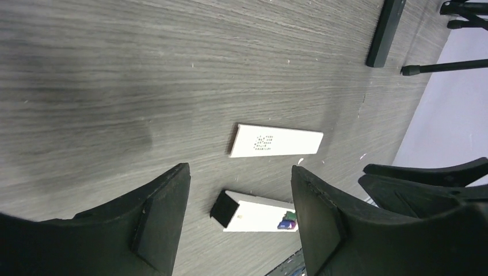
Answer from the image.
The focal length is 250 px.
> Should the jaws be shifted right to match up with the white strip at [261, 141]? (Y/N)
Y
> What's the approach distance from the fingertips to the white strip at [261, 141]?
About 6.0 cm.
